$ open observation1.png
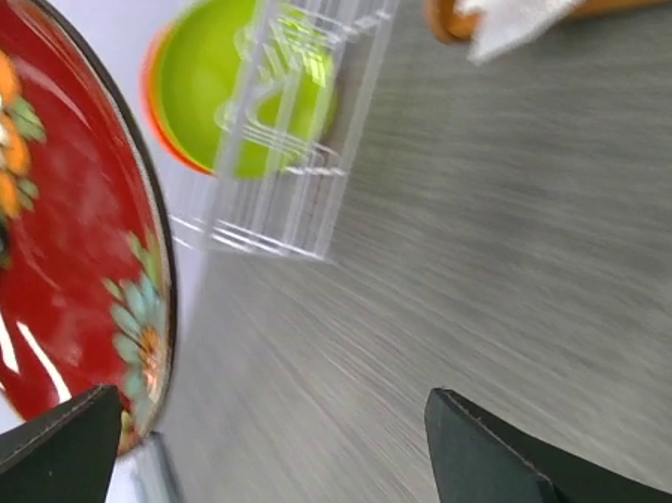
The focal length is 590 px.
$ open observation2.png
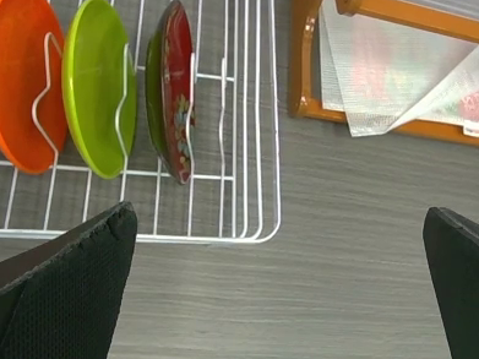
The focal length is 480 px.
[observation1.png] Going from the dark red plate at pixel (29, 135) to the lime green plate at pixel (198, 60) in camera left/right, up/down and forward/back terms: 0.014m to the right, 0.159m up and 0.291m forward.
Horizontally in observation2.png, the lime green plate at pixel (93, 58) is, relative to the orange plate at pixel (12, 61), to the right.
